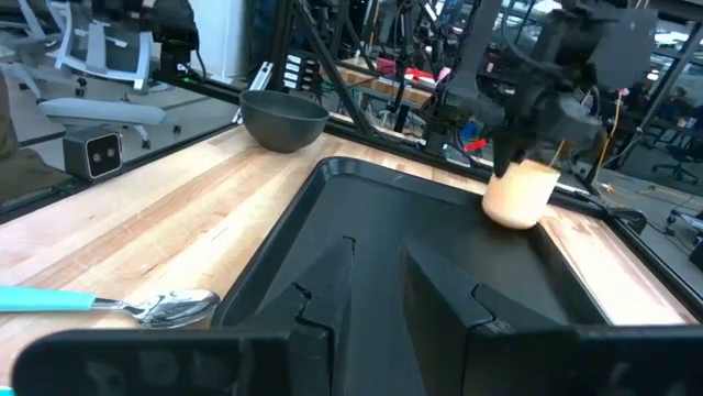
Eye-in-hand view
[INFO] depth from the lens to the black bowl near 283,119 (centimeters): 54.6
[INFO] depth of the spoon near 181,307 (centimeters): 25.6
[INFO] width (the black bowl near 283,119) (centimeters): 12.9
